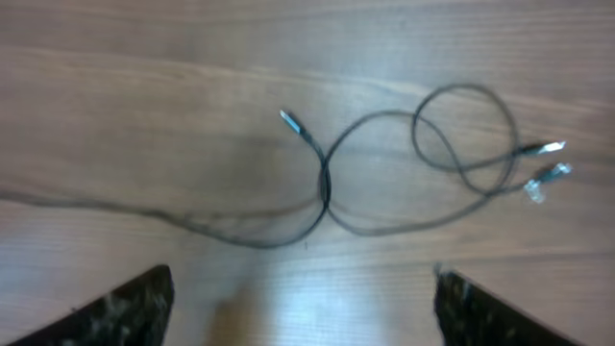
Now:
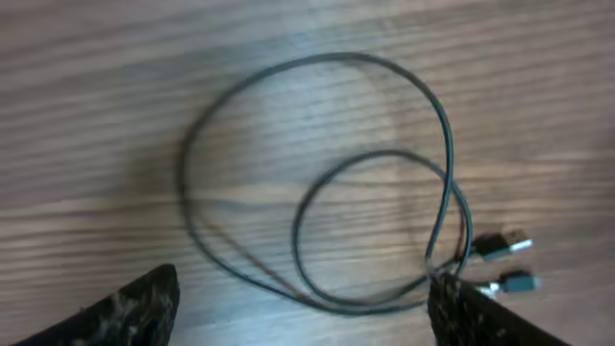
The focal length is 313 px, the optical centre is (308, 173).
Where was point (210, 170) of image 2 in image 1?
[379, 69]
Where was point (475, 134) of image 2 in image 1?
[535, 77]
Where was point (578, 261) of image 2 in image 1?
[599, 182]
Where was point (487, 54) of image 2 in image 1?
[552, 29]
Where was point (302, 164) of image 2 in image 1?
[427, 75]
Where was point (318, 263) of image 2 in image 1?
[424, 136]
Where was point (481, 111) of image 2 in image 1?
[542, 63]
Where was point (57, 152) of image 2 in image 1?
[310, 46]
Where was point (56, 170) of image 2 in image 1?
[307, 55]
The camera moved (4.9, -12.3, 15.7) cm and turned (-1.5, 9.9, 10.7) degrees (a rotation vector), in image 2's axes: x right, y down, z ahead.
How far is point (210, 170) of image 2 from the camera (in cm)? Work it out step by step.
In image 1: (379, 69)
Lens distortion: small
With the camera's turn undone = (379, 69) rotated by (1.5, -9.9, -10.7) degrees = (304, 56)
Disparity in y = 56 − 170 = -114 px
Pixels from centre = 56 − 173 = -117 px
Depth = (focal length × move down − pixels from centre × move ahead) / disparity = (313 × (-12.3) − (-117) × 15.7) / (-114) = (-3849.9 − (-1836.9)) / (-114) = -2013 / (-114) = 17.7 cm
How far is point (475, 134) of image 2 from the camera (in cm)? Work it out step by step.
In image 1: (535, 77)
Lens distortion: small
With the camera's turn undone = (535, 77) rotated by (1.5, -9.9, -10.7) degrees = (443, 45)
Disparity in y = 45 − 134 = -89 px
Pixels from centre = 45 − 173 = -128 px
Depth = (focal length × move down − pixels from centre × move ahead) / disparity = (313 × (-12.3) − (-128) × 15.7) / (-89) = (-3849.9 − (-2009.6)) / (-89) = -1840.3 / (-89) = 20.7 cm
